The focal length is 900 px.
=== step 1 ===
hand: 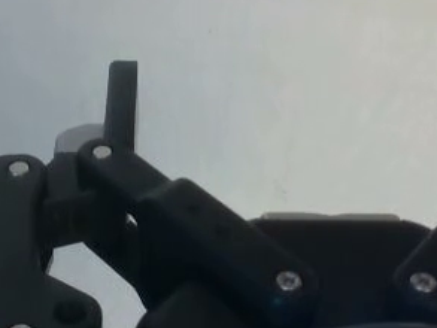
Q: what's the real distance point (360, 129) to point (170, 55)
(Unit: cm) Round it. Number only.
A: 11
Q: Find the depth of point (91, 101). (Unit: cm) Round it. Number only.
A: 48
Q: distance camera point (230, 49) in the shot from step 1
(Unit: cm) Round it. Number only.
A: 46
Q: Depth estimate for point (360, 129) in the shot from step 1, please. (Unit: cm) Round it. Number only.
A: 50
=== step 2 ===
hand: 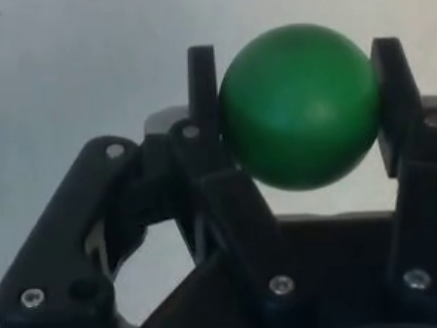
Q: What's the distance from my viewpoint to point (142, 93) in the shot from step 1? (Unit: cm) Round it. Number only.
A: 48
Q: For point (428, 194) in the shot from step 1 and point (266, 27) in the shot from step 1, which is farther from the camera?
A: point (428, 194) in the shot from step 1
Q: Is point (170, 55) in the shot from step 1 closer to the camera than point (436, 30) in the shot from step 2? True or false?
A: false
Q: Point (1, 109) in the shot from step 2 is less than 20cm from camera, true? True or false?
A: false
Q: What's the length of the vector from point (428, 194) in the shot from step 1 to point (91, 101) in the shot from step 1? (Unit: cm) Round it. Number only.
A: 20
